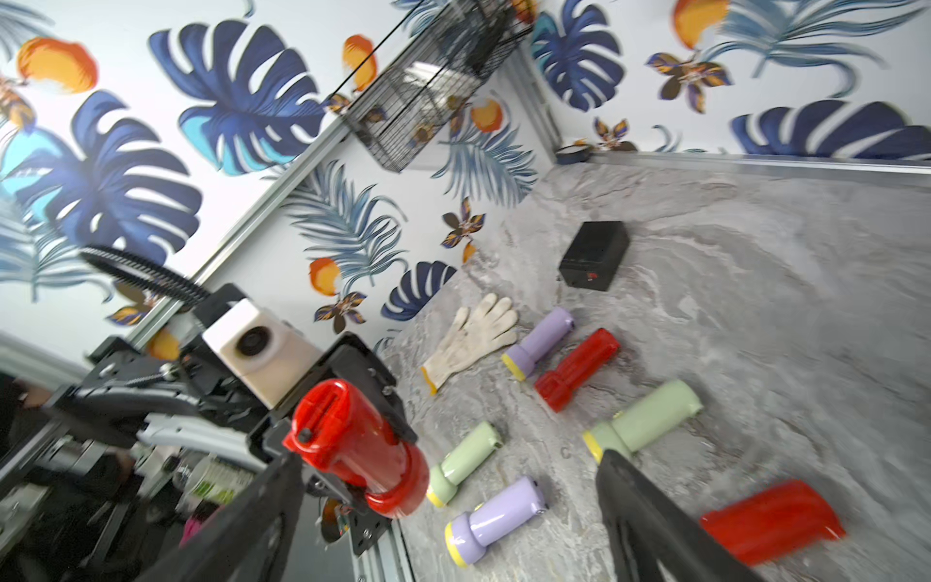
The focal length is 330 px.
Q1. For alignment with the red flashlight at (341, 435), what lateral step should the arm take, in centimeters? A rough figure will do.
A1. Roughly 5 centimeters left for the red flashlight at (341, 435).

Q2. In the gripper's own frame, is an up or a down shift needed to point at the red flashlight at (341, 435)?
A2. To aim directly at the red flashlight at (341, 435), the end effector must shift, in its own frame, down.

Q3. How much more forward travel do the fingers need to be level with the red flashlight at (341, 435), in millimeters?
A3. Roughly 42 millimeters.

